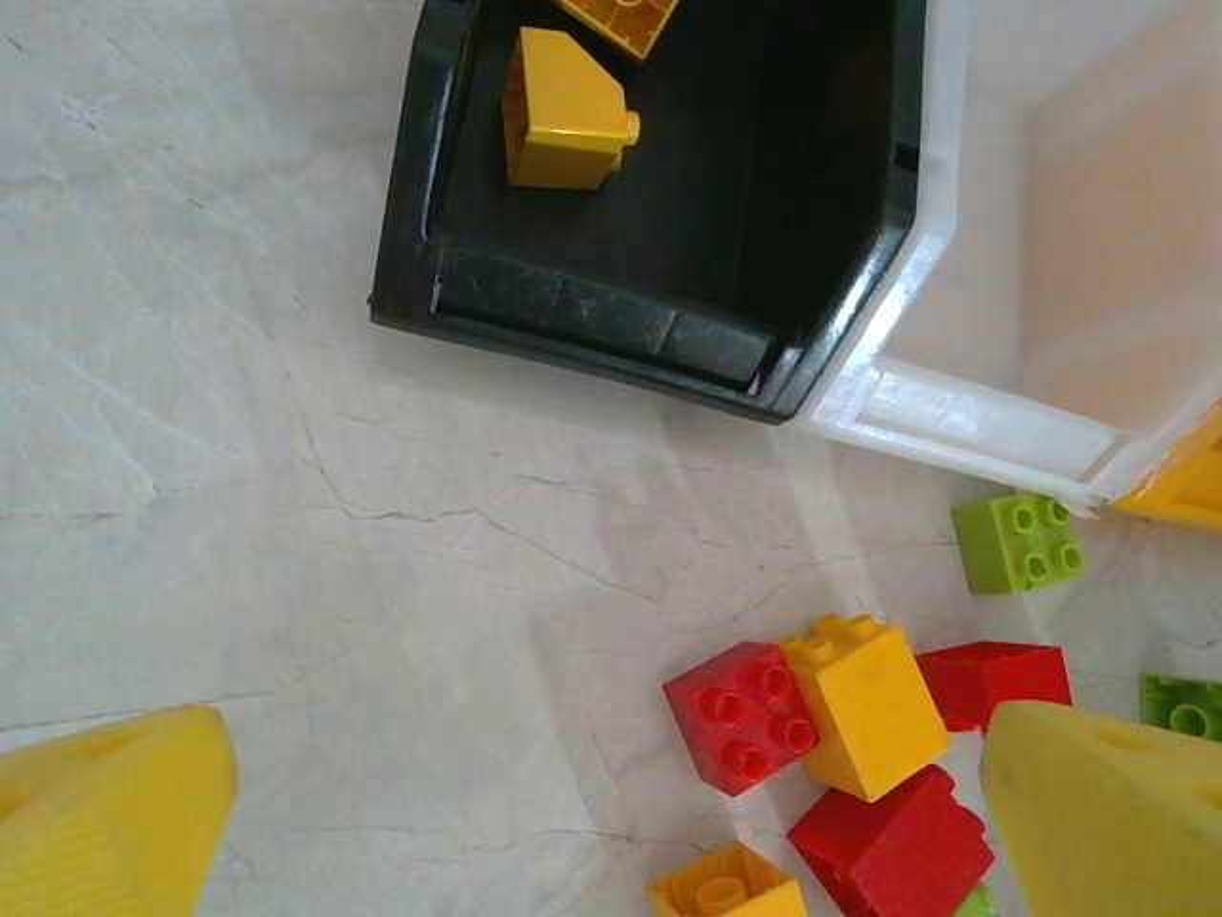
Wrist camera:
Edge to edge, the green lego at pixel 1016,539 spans 3.7 cm.
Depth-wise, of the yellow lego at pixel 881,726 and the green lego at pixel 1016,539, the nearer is the yellow lego.
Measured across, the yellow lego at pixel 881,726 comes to 3.4 cm.
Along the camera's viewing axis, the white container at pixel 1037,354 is 27.8 cm out.
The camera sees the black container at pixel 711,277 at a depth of 24.7 cm.
